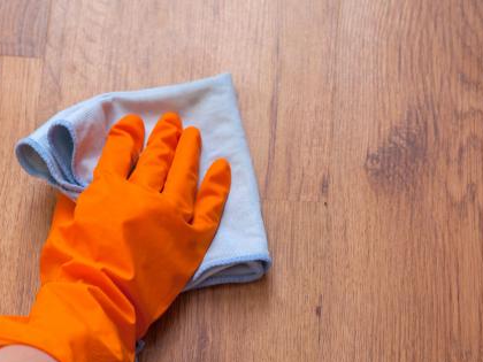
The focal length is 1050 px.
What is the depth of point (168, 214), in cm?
83.3
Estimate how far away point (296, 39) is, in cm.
90.4
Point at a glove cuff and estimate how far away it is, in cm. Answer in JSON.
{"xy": [74, 347], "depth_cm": 75.3}
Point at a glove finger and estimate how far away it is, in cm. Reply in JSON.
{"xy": [184, 172], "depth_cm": 85.9}
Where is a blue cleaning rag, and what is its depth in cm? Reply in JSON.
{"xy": [219, 133], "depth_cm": 88.5}
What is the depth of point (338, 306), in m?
0.851
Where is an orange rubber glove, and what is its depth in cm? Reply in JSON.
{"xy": [116, 263], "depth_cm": 81.4}
